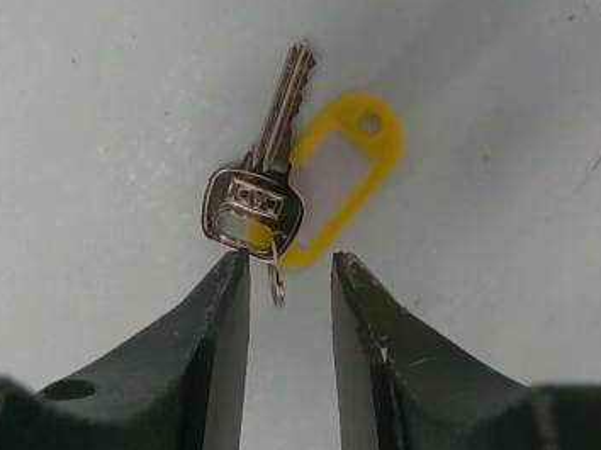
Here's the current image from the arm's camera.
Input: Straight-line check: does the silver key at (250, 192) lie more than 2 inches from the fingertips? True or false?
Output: False
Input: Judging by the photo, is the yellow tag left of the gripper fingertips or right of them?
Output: Right
